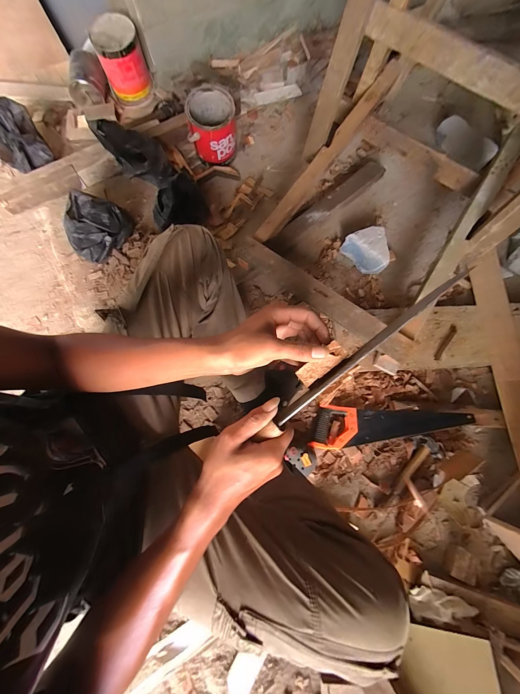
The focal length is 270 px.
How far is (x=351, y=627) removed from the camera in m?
0.296

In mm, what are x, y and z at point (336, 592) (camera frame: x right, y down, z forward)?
(89, 285, 315)

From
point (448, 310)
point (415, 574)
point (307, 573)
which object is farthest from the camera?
point (448, 310)

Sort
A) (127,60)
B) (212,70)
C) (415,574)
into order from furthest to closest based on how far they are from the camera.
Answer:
(212,70) > (127,60) > (415,574)

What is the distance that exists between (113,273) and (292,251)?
1.890 ft

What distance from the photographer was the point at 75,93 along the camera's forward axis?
95.1cm

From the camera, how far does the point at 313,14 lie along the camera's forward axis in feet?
3.485

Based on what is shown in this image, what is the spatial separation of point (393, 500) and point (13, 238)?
4.809 ft

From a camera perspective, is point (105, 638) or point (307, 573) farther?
point (307, 573)

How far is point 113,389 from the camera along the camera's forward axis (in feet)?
1.203

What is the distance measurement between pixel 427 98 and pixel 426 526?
1.532 m

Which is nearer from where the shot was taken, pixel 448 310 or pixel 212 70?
pixel 448 310

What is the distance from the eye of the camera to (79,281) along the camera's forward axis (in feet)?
2.826

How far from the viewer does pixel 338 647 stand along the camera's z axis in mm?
293

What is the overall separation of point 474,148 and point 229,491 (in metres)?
1.314

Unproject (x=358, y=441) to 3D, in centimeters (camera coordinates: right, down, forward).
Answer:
(26.5, 25.4, 73.0)

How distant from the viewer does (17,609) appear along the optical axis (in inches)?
8.34

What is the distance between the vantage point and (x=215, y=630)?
0.332 meters

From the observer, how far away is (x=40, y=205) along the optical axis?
2.963 ft

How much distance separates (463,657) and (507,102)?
1.256 meters

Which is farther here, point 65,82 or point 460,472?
point 65,82

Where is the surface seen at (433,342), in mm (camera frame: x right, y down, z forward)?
(513, -15, 798)

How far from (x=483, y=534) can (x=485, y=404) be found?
1.114ft
